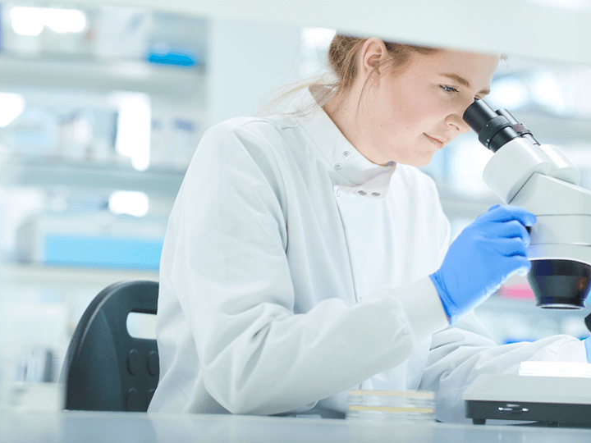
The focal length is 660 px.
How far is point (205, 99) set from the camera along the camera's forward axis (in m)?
2.91

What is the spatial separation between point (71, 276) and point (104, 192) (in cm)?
42

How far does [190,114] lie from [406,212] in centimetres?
159

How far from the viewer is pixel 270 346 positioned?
3.06ft

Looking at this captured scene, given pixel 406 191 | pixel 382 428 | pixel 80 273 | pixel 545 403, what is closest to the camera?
pixel 382 428

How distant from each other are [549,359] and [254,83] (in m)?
1.88

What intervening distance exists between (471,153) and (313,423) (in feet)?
8.75

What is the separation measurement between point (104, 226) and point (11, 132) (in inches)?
21.6

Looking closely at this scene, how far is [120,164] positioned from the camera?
2788mm

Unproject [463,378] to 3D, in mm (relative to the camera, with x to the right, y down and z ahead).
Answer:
(338, 317, 1336)

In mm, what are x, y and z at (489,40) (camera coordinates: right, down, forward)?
(142, -132, 484)

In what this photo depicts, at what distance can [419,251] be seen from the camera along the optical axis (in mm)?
1550

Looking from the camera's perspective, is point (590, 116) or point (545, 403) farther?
point (590, 116)

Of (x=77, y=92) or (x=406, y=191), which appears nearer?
(x=406, y=191)

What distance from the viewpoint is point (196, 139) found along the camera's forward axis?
9.48 feet

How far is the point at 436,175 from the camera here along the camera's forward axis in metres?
3.09

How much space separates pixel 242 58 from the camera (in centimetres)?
279

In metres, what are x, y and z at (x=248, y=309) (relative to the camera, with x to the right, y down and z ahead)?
(-0.07, 0.13, 1.00)

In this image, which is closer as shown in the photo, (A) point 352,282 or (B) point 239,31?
(A) point 352,282

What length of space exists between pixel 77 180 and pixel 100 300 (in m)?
1.78

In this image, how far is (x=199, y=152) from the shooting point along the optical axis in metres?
1.20

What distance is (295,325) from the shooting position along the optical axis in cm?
95

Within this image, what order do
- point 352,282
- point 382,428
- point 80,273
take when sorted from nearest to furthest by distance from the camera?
1. point 382,428
2. point 352,282
3. point 80,273
